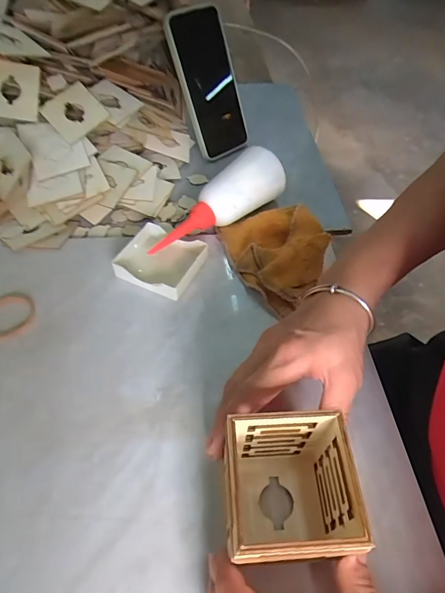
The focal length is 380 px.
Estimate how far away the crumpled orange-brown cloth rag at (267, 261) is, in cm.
40.0
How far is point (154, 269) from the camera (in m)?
0.394
